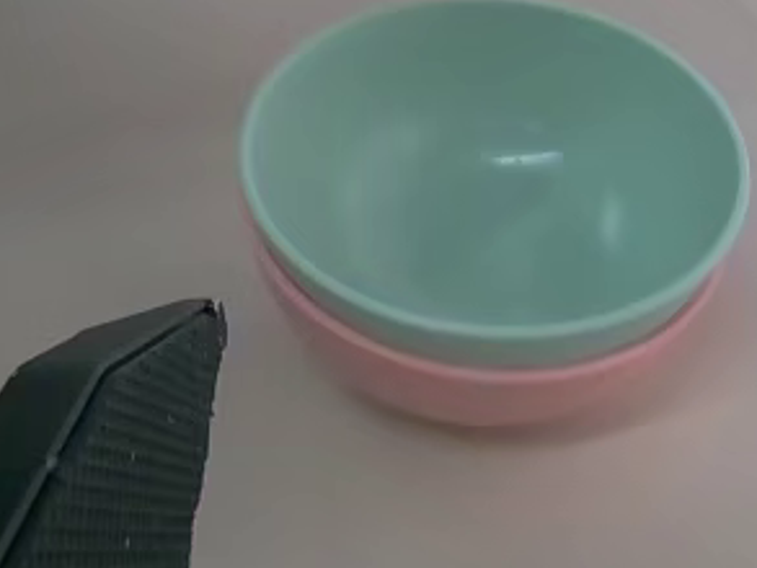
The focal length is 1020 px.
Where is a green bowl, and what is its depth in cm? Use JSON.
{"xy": [494, 179], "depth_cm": 33.7}
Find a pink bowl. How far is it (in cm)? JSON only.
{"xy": [414, 385], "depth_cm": 25.6}
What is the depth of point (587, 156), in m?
0.333
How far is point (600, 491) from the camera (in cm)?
27.3
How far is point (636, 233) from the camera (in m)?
0.313
